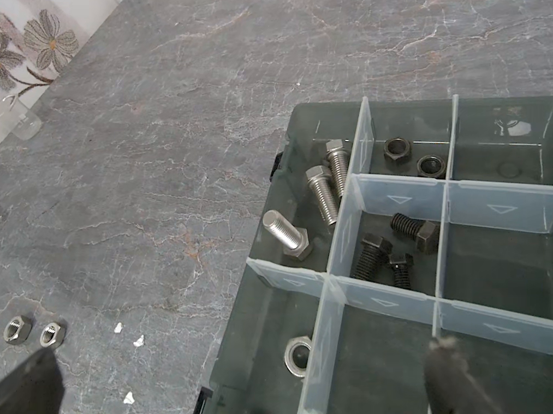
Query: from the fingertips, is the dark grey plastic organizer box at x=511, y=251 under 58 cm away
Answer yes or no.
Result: Yes.
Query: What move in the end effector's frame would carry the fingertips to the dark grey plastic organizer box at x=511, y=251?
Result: Right 18.5 cm, down 7.5 cm and forward 13.8 cm.
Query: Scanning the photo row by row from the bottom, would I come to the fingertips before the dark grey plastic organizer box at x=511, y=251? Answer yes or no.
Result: Yes.
